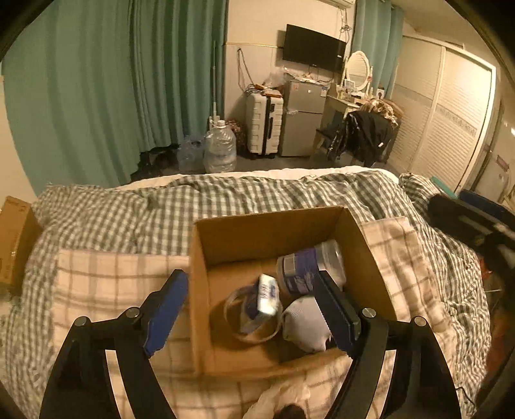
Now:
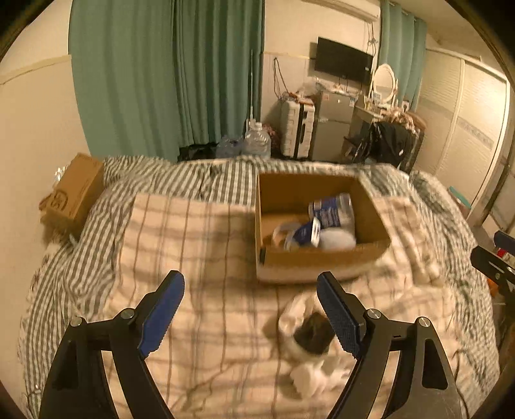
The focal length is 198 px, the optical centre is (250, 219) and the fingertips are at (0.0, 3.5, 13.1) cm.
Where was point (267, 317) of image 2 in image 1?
[229, 412]
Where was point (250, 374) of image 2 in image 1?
out of view
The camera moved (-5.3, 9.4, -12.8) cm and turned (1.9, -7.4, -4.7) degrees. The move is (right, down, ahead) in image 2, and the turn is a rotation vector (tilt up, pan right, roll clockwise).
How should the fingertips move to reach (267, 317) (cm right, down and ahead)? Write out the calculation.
In image 1: (229, 412)
Lens distortion: too large to triangulate
Estimated depth ≈ 28.3 cm
Right of the camera ≈ 2.6 cm
Down from the camera ≈ 15.3 cm
Offset = (right, down, depth) − fingertips = (2.6, 15.3, 28.3) − (0.0, 3.5, 13.1) = (2.6, 11.8, 15.2) cm
Would the fingertips close on that exact spot? no
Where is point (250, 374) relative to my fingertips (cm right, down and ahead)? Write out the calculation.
In image 1: out of view, so can't triangulate
Estimated depth ≈ 21.1 cm
Right of the camera ≈ 0.0 cm
Down from the camera ≈ 21.2 cm
Offset = (right, down, depth) − fingertips = (0.0, 21.2, 21.1) − (0.0, 3.5, 13.1) = (0.0, 17.7, 8.0) cm
Would the fingertips close on that exact spot? no
